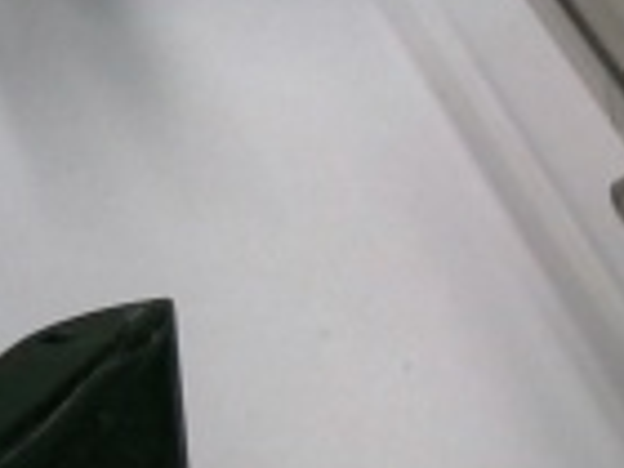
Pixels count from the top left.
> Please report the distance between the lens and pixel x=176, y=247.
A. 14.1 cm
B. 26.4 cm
B
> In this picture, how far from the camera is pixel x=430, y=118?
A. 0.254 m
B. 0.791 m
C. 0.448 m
A
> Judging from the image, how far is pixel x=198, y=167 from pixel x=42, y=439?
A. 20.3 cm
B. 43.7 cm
A
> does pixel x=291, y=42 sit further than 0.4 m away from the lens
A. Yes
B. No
B
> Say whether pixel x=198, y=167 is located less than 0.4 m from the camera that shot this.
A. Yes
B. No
A
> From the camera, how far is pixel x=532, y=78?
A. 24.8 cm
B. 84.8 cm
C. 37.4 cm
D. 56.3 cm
A
